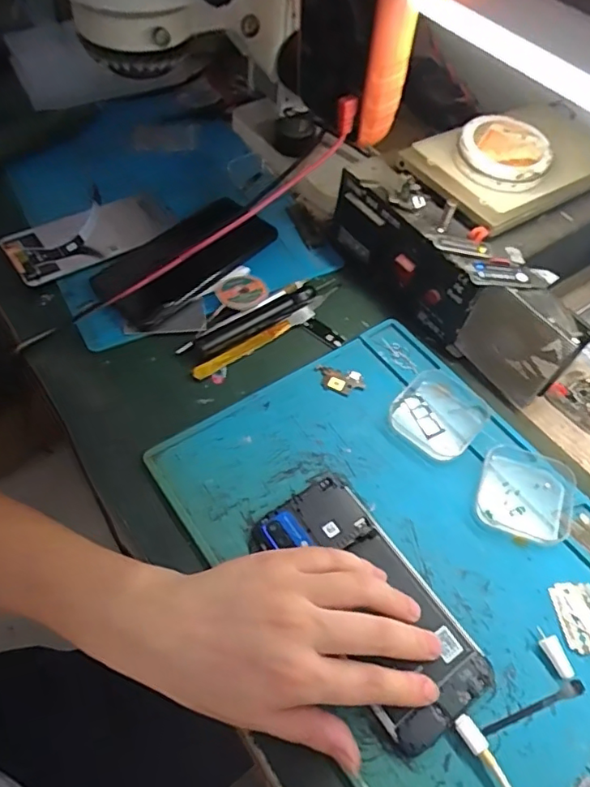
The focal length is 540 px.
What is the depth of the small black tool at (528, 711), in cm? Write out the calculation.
Edges: (481, 729), (583, 684)
Actual size across the view ≈ 6.4 cm
Size in pixels = √((583 − 481)² + (729 − 684)²) = 111 px
Depth = focal length × actual size / size in pixels = 540 × 6.4 / 111 = 31.1 cm
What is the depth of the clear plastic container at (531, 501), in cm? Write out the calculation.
Edges: (478, 483), (573, 508)
Actual size across the view ≈ 7.1 cm
Size in pixels = √((573 − 478)² + (508 − 483)²) = 98 px
Depth = focal length × actual size / size in pixels = 540 × 7.1 / 98 = 39.1 cm
